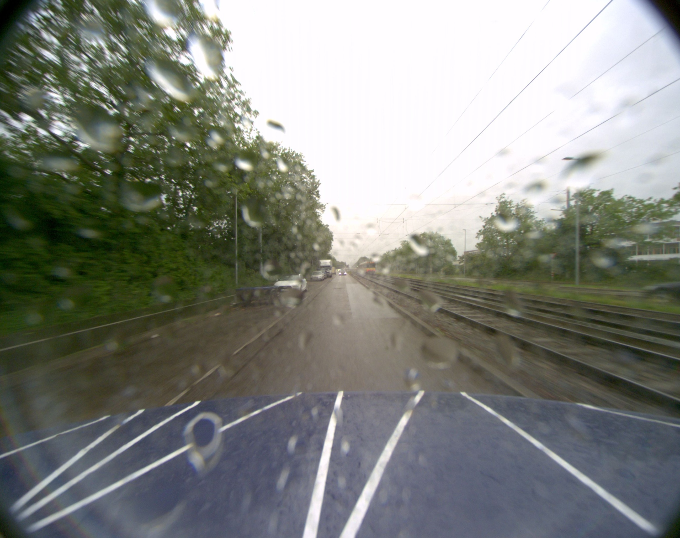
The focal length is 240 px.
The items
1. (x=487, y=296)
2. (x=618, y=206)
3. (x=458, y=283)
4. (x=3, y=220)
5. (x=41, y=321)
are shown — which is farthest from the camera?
(x=618, y=206)

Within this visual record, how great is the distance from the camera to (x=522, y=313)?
8.53m

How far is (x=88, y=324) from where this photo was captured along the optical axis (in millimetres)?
7384

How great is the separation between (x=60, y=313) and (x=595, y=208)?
4215cm

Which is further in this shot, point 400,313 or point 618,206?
point 618,206

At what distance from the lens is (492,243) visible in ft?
123

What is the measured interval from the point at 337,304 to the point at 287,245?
90.6ft

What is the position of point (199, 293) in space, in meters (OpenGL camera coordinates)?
(-8.21, -1.27, -13.80)

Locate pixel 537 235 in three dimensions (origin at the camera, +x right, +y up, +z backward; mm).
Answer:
(29600, 5383, -35976)

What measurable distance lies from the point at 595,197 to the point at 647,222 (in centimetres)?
496

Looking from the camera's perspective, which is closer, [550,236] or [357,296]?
[357,296]

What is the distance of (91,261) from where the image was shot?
8.76 meters

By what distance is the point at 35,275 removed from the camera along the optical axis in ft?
22.6

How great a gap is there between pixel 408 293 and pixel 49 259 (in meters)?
16.1

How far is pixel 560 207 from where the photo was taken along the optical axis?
29.1 meters

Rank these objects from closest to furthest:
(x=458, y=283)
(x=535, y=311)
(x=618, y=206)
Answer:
(x=535, y=311), (x=458, y=283), (x=618, y=206)

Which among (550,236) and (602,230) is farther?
(550,236)

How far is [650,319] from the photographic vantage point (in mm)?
7009

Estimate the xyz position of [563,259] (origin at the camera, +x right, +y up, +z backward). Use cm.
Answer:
(2764, 152, -2969)

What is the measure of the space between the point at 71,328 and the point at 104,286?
5.42 feet

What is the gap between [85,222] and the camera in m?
8.39

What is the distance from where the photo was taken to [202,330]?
7.13 meters

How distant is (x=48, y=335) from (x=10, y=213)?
3218 millimetres
